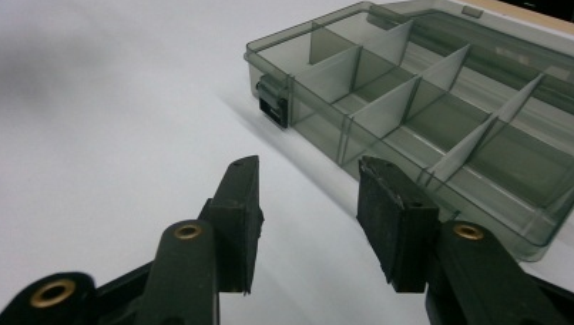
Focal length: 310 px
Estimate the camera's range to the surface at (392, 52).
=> ~0.249 m.
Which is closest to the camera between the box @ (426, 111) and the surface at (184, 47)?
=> The box @ (426, 111).
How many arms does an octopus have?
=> An octopus has eight arms.
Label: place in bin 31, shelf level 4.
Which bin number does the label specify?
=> The label specifies bin 31.
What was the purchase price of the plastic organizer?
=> The photo cannot show its price.
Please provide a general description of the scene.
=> Two dark gripper fingers extend into the view from the bottom, above a plain white surface. A translucent, grey-green plastic organizer divided into compartments lies towards the upper right.
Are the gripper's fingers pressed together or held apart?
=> They are held apart.
